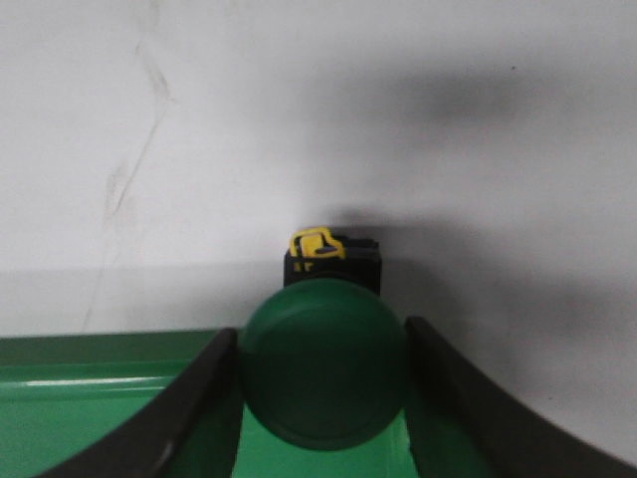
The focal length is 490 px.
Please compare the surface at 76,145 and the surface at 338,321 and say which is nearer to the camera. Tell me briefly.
I'd say the surface at 338,321.
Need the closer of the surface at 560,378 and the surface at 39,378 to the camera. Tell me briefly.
The closer one is the surface at 39,378.
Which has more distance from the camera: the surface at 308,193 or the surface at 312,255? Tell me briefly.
the surface at 308,193
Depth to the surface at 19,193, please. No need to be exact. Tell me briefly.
The surface at 19,193 sits about 7 inches away.
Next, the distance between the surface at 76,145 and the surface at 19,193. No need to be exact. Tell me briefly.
That's roughly 1 inch.
